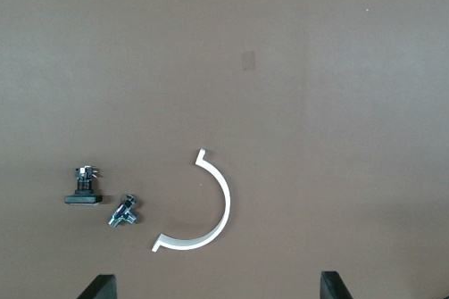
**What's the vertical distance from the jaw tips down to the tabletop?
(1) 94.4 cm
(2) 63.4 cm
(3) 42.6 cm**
3

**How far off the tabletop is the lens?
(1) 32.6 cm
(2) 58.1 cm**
2

